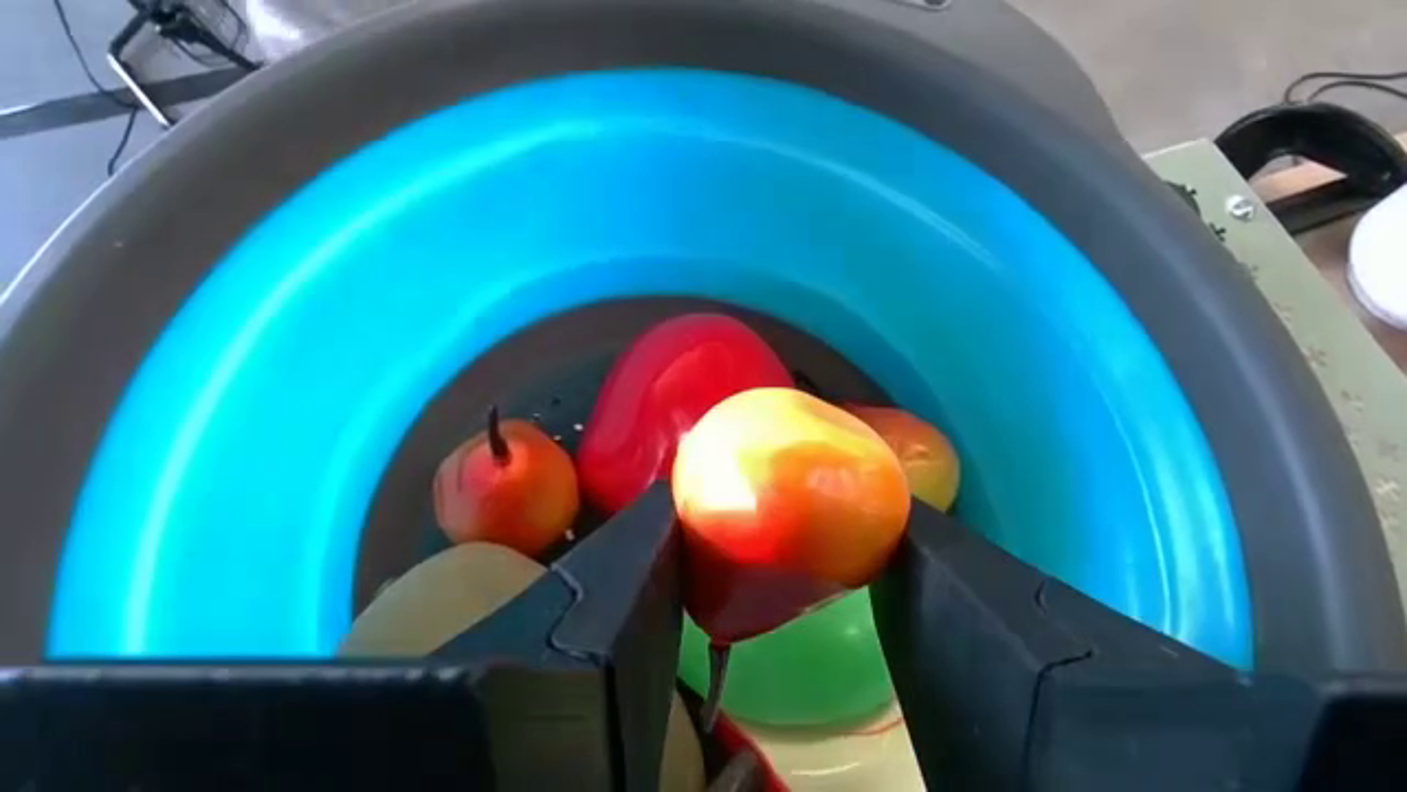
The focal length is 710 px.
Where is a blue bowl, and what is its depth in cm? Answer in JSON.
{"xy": [245, 419], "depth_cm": 12.2}
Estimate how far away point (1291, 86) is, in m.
1.80
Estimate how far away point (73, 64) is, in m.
1.43
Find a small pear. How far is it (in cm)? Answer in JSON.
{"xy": [502, 485], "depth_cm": 14.6}
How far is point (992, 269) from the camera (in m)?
0.15
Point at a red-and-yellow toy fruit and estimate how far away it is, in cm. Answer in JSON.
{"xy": [790, 504], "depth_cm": 7.9}
